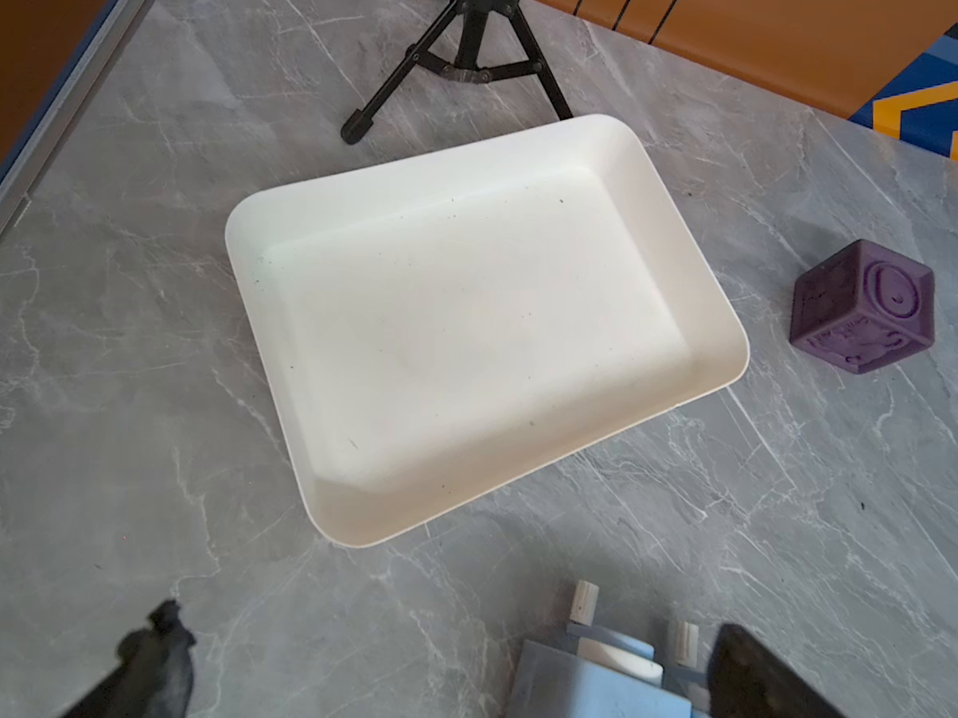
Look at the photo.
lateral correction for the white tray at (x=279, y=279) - left 10 centimeters
